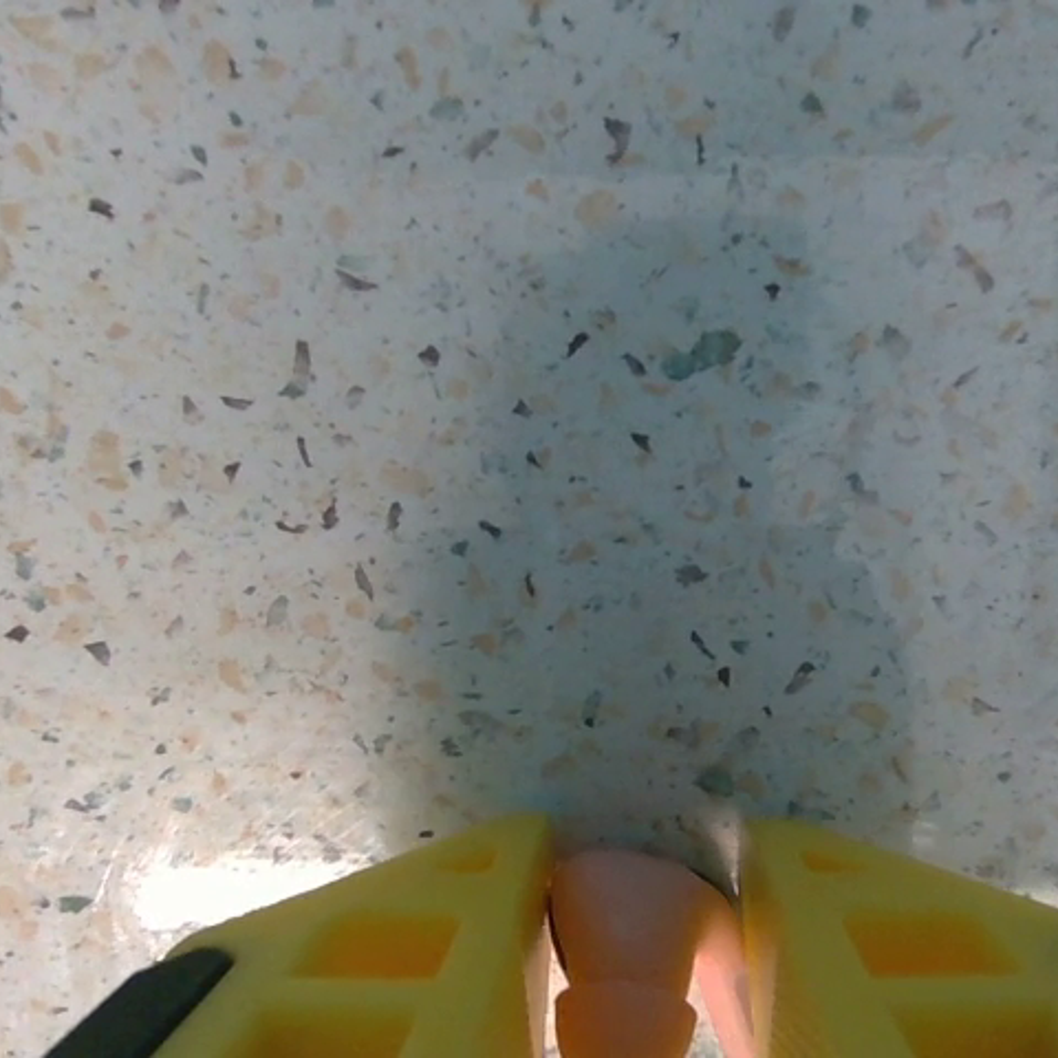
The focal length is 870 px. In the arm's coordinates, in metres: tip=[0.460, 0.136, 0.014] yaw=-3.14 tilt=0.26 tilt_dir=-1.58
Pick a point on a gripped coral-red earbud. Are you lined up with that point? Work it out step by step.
Gripped coral-red earbud: at (627, 959)
Where the gripper would land: (646, 858)
Offset right in the image ~ -0.002 m
Offset up in the image ~ -0.005 m
Image right, in the arm's axes = (cos(yaw), sin(yaw)) = (cos(-3.14), sin(-3.14)) = (-1.000, -0.002)
Image up, in the arm's axes = (-sin(yaw), cos(yaw)) = (0.002, -1.000)
Move = offset right * image right + offset up * image up = -0.002 * (-1.000, -0.002) + (-0.005) * (0.002, -1.000) = (0.002, 0.005) m
Goal = tip + move = (0.460, 0.136) + (0.002, 0.005) = (0.462, 0.141) m
Distance to move = sqrt(0.002**2 + 0.005**2) = 0.005 m
Lined up (within 0.02 m)? 0.005 < 0.02, so yes
